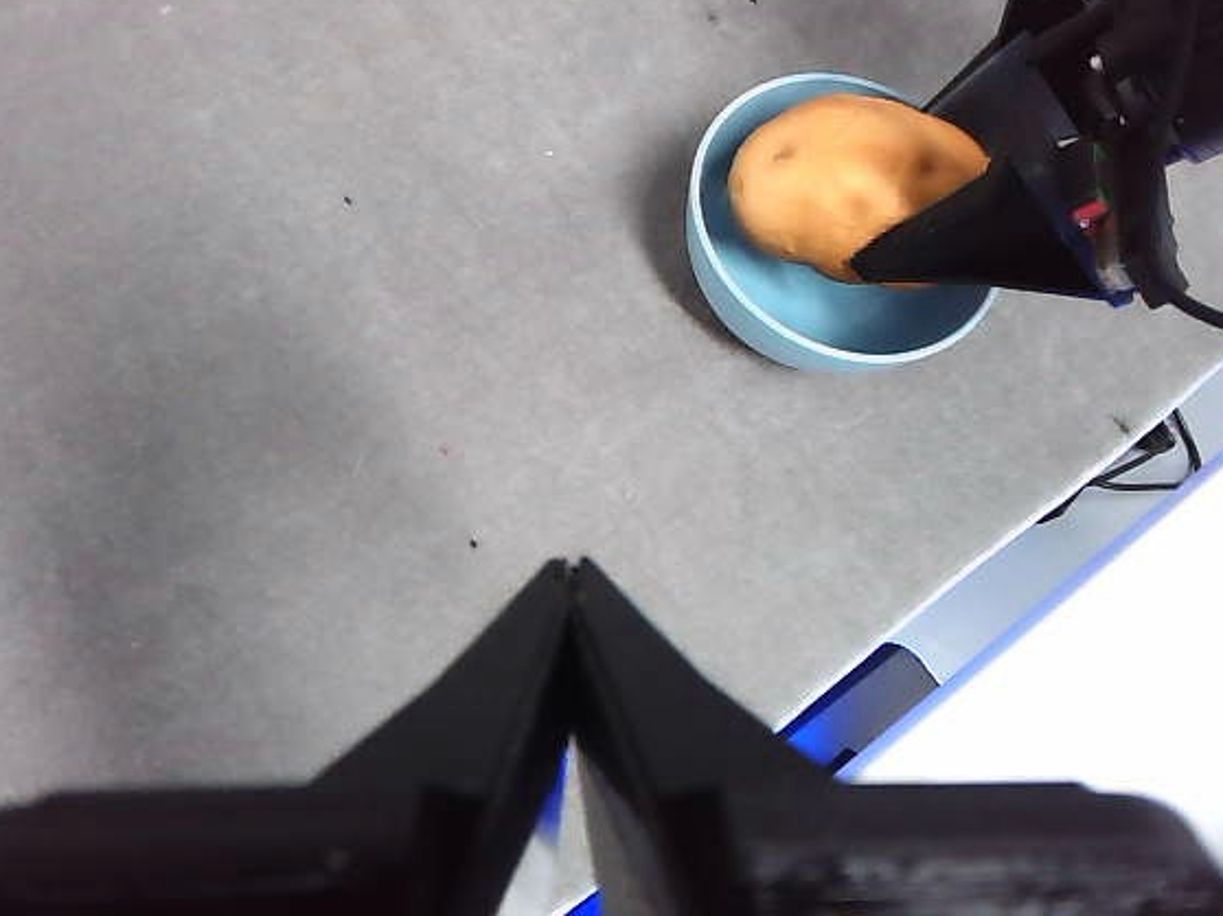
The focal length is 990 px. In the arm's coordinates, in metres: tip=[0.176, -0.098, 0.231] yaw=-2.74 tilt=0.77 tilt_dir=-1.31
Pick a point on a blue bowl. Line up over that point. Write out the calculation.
Blue bowl: pixel (899, 325)
Where the gripper would land: (486, 749)
Offset right in the picture: about 0.151 m
Offset up in the picture: about 0.150 m
Picture right, in the arm's axes = (cos(yaw), sin(yaw)) = (cos(-2.74), sin(-2.74)) = (-0.920, -0.391)
Picture up, in the arm's axes = (-sin(yaw), cos(yaw)) = (0.391, -0.920)
Move = offset right * picture right + offset up * picture up = 0.151 * (-0.920, -0.391) + 0.150 * (0.391, -0.920) = (-0.080, -0.197) m
Goal = tip + move = (0.176, -0.098) + (-0.080, -0.197) = (0.096, -0.295) m
Distance to move = sqrt((-0.080)^2 + (-0.197)^2) = 0.213 m
Lined up before the move (within 0.02 m)? 0.213 >= 0.02, so no
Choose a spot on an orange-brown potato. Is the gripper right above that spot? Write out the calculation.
Orange-brown potato: pixel (831, 172)
Where the gripper would land: (486, 749)
Offset right in the picture: about 0.110 m
Offset up in the picture: about 0.182 m
Picture right, in the arm's axes = (cos(yaw), sin(yaw)) = (cos(-2.74), sin(-2.74)) = (-0.920, -0.391)
Picture up, in the arm's axes = (-sin(yaw), cos(yaw)) = (0.391, -0.920)
Move = offset right * picture right + offset up * picture up = 0.110 * (-0.920, -0.391) + 0.182 * (0.391, -0.920) = (-0.030, -0.210) m
Goal = tip + move = (0.176, -0.098) + (-0.030, -0.210) = (0.146, -0.308) m
Distance to move = sqrt((-0.030)^2 + (-0.210)^2) = 0.212 m
Lined up (within 0.02 m)? 0.212 >= 0.02, so no
